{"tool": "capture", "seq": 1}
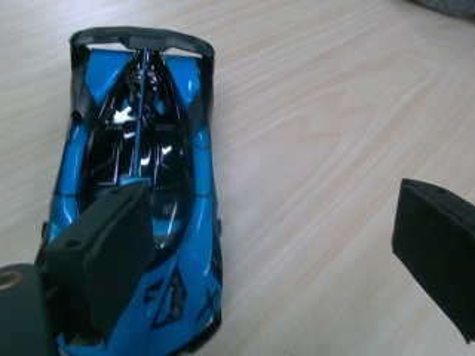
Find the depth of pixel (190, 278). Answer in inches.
4.8 in
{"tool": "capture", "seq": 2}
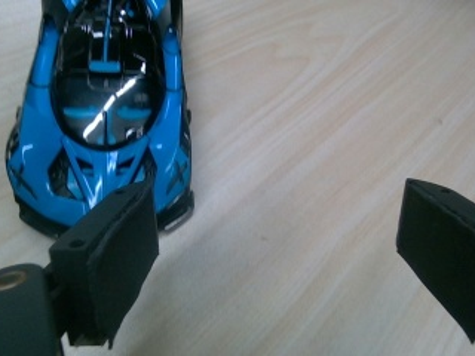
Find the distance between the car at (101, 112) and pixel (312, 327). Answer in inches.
4.9 in
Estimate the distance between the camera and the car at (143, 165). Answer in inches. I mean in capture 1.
5.3 in
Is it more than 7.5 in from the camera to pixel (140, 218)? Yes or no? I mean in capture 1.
no
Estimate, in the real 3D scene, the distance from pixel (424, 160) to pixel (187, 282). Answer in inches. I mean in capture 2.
6.0 in
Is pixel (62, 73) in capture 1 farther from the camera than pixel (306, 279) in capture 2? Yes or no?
yes
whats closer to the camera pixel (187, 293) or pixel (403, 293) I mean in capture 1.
pixel (187, 293)
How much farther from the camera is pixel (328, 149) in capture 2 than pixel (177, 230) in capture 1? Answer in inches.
2.0 in
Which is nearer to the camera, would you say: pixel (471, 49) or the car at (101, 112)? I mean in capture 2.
the car at (101, 112)
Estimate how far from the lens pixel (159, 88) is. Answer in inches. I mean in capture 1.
6.0 in
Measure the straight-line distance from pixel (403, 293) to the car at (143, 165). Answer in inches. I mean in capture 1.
5.5 in
